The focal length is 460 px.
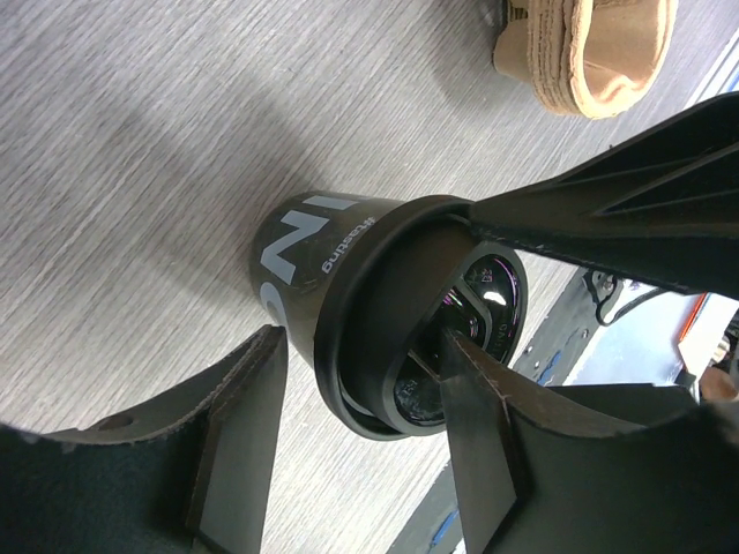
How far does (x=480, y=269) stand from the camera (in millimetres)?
147

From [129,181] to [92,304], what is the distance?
0.050 metres

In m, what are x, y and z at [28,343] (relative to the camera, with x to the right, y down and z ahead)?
(-0.126, 0.024, 0.165)

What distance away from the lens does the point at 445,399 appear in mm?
135

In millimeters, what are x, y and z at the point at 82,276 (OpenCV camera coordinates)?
(-109, -1, 169)

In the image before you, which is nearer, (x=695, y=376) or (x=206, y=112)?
(x=206, y=112)

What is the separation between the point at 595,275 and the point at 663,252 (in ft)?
1.191

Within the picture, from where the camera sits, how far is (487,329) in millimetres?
155

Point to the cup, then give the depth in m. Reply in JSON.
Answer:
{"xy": [291, 248], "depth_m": 0.163}

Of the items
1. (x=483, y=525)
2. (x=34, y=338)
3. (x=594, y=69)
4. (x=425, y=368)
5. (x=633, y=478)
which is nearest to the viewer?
(x=633, y=478)

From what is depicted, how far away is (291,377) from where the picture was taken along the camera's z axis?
0.249 m

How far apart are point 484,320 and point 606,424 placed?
82mm

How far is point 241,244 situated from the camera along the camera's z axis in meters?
0.206

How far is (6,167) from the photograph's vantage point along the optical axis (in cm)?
14.6

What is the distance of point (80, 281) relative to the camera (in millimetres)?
169

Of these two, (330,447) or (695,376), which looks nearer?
(330,447)

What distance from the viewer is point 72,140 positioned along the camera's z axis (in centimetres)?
15.4

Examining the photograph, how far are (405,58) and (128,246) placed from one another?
0.159m
